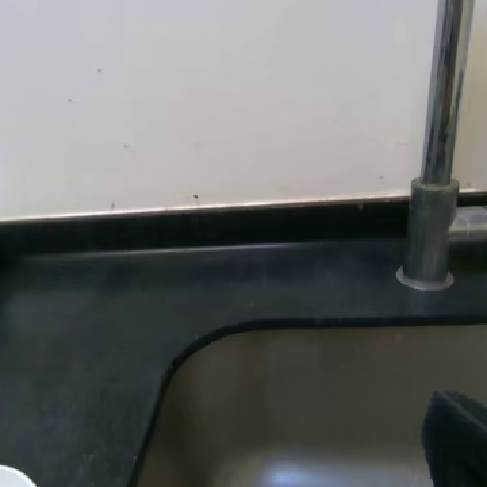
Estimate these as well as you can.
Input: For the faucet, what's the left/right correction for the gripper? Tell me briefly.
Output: Best guess: 19.0 centimeters right.
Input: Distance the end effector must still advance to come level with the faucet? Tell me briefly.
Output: 26.3 centimeters from the fingertips.
